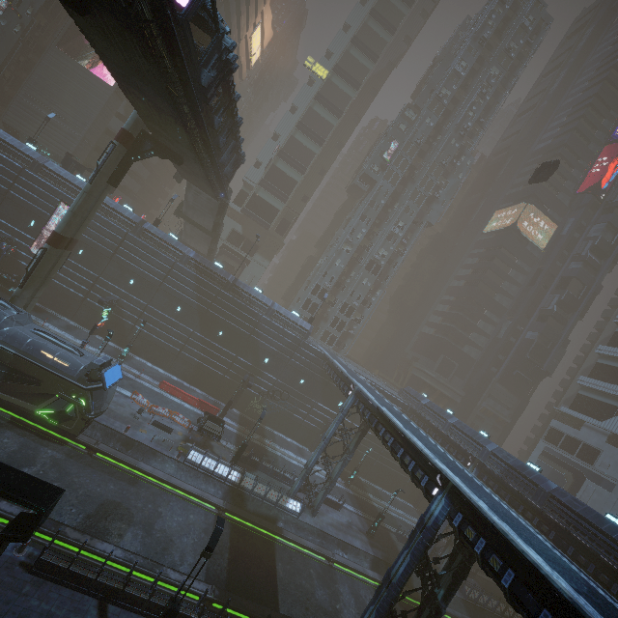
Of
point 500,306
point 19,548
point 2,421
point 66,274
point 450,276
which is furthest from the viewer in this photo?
point 450,276

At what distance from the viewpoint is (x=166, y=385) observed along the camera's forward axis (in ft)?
108

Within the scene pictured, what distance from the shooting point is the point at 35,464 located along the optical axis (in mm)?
18094

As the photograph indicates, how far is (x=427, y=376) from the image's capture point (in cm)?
5838

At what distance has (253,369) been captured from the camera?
39.0 metres

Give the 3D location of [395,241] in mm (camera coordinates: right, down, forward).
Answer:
(15610, -12122, 55812)

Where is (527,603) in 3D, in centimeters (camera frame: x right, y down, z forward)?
(692, 934, 978)

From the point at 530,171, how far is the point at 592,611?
79.3 m

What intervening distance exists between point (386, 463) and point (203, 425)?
2846 centimetres

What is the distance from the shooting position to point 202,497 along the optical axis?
22438mm

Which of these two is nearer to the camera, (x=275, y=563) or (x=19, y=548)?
(x=19, y=548)

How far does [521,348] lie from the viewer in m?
58.1

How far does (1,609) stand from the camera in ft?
36.4

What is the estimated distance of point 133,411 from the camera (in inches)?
1037

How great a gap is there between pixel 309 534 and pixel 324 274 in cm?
3771

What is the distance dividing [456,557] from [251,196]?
52.8 meters

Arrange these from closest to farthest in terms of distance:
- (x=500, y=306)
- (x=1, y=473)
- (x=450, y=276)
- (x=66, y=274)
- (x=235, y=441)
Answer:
(x=1, y=473), (x=235, y=441), (x=66, y=274), (x=500, y=306), (x=450, y=276)

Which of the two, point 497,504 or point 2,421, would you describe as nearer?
point 497,504

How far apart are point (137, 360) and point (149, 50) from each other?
31646mm

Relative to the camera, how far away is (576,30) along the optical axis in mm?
76438

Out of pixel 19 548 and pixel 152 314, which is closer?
pixel 19 548

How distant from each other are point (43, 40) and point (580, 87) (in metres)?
102

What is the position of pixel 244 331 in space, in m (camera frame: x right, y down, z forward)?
(-7.99, 2.82, 38.44)
